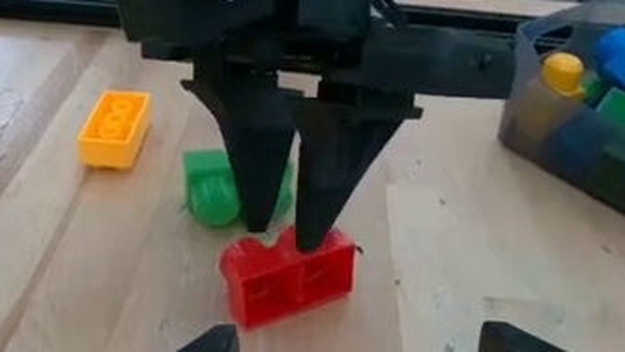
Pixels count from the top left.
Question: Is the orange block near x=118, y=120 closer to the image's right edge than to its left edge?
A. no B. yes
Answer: A

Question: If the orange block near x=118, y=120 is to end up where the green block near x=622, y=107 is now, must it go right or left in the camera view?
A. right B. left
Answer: A

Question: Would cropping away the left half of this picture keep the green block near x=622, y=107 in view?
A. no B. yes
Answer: B

